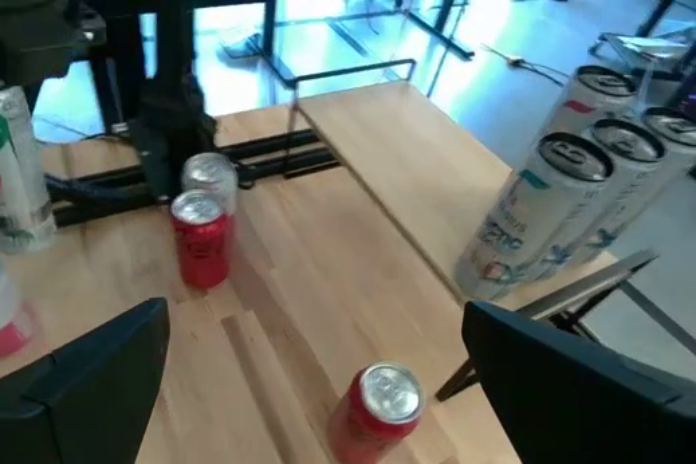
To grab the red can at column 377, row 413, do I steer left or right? Right
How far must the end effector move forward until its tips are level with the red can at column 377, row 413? Approximately 18.4 centimeters
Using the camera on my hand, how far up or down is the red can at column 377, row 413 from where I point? Down by 20.0 centimeters
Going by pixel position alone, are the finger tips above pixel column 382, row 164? No
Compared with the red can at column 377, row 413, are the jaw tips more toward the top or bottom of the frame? Top
